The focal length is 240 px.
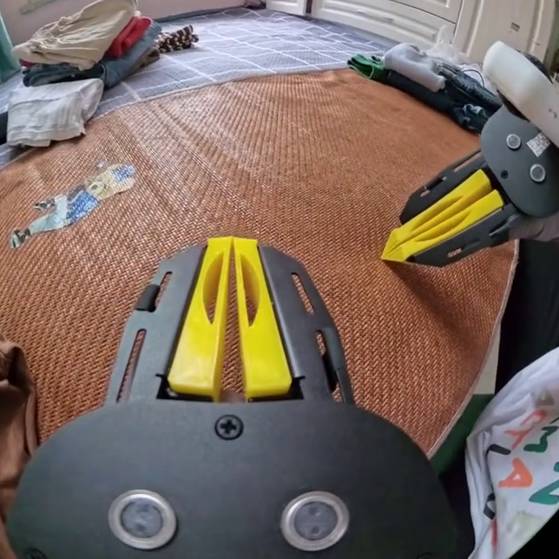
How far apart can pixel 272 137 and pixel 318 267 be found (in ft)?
1.14

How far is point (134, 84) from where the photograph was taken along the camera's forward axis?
56.8cm

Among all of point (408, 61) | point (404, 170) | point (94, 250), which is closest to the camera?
point (94, 250)

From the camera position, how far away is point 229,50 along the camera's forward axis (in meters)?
0.92

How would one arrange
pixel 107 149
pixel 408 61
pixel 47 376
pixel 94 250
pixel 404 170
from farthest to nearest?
pixel 408 61
pixel 404 170
pixel 107 149
pixel 94 250
pixel 47 376

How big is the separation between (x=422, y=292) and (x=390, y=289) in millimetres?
61

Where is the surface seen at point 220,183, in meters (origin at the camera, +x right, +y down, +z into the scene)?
(-0.101, -0.169, 0.398)

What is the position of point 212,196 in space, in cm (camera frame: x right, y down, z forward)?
(-11.1, -13.8, 38.0)

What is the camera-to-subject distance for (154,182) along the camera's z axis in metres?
0.38

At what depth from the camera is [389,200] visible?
45.2cm

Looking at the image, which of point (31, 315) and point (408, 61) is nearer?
point (31, 315)

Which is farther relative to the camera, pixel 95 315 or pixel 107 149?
pixel 107 149

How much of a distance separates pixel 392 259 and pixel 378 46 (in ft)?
7.50

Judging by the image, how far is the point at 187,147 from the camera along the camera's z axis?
0.43 metres

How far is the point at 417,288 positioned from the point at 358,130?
0.48m

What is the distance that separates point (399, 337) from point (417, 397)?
0.286ft

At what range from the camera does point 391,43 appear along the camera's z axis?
1.39 m

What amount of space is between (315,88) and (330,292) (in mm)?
821

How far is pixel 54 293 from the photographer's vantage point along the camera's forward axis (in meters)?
0.24

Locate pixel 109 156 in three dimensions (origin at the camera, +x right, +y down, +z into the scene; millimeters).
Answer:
(-364, -261, 396)

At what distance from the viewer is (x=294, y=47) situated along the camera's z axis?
106.0cm

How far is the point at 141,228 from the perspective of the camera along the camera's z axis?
0.33 meters
